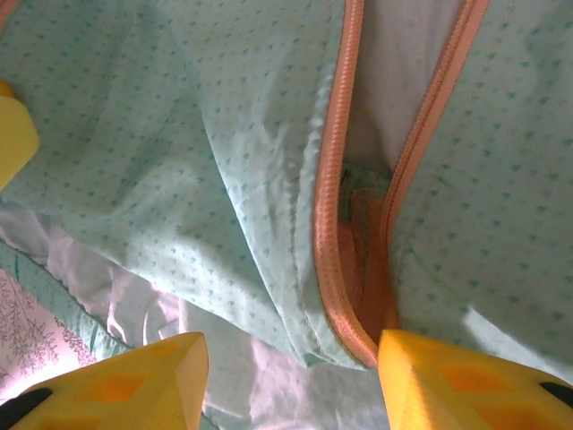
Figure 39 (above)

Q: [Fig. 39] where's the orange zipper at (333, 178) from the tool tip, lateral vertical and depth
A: 1.1 centimeters right, 4.0 centimeters up and 2.1 centimeters forward in the gripper frame.
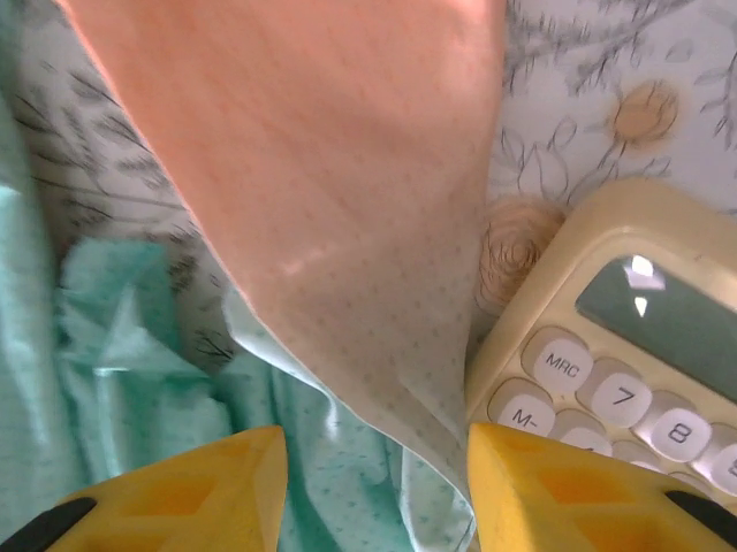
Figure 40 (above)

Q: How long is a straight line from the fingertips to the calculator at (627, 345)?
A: About 7.8 centimeters straight-line.
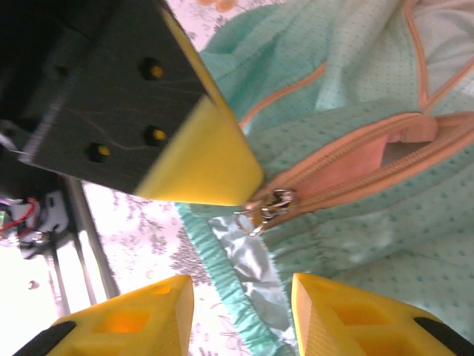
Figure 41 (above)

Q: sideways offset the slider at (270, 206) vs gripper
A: Estimate: 1.0 centimeters right.
